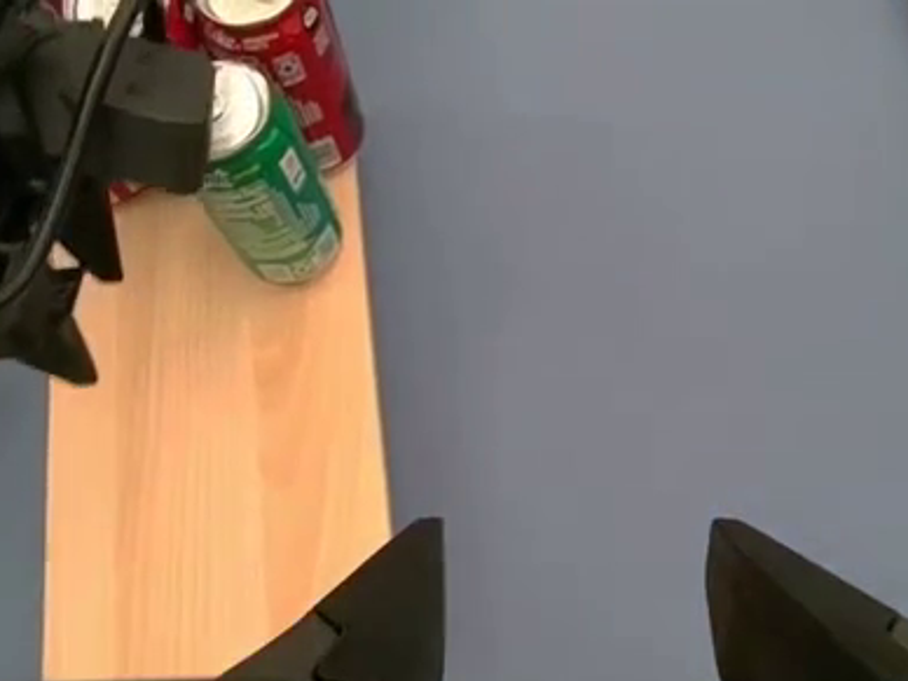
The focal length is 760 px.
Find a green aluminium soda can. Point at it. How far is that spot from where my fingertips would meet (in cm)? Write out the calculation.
Where the fingertips would meet: at (589, 556), depth ≈ 10.9 cm
Green aluminium soda can: at (265, 200), depth ≈ 38.5 cm
Ahead = object depth - fingertip depth = 38.5 - 10.9 = 27.6 cm
Right of the fingertips ≈ -13.8 cm
Down from the fingertips ≈ -13.4 cm
Straight-line distance = √(ahead² + right² + down²) = √(27.6² + (-13.8)² + (-13.4)²) = 33.6 cm
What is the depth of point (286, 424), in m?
0.44
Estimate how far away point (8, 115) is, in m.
0.25
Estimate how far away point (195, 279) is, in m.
0.47
